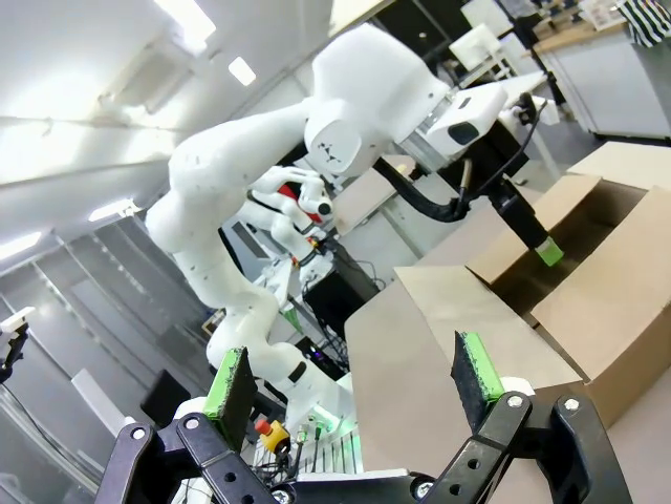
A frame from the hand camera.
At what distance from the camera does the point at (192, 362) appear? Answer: 3.868 metres
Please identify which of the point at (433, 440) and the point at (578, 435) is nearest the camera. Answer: the point at (578, 435)
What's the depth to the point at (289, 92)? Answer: 4.444 metres
